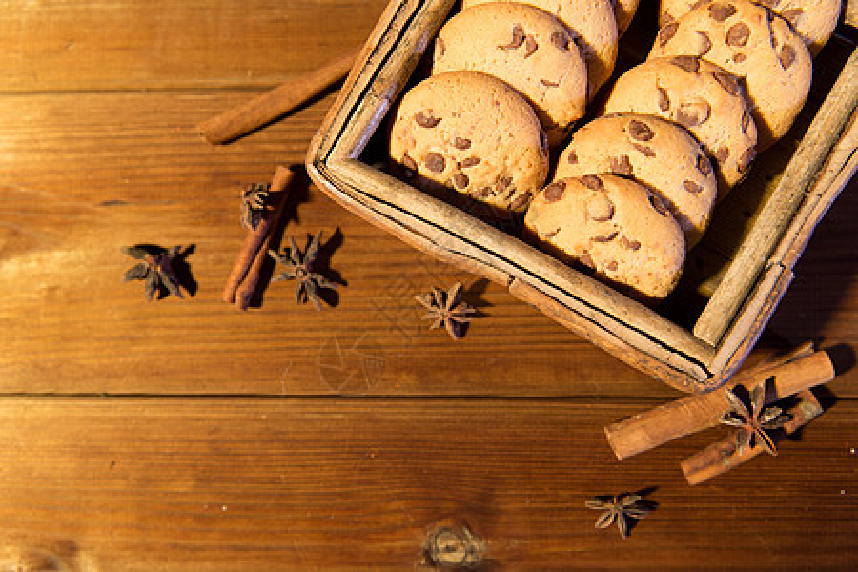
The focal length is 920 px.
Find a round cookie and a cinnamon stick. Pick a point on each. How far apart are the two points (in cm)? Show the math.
Round cookie: at (647, 164), depth: about 30.3 cm
Cinnamon stick: at (714, 405), depth: about 34.8 cm
Offset in the image plane: about 9.2 cm
Depth offset = 34.8 - 30.3 = 4.5 cm
Total distance = sqrt(offset in the image plane^2 + depth offset^2) = sqrt(9.2^2 + 4.5^2) = 10.2 cm
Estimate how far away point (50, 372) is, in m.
0.363
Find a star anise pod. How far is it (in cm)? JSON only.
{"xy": [304, 271], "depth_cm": 35.3}
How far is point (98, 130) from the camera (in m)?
0.375
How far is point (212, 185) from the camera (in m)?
0.369
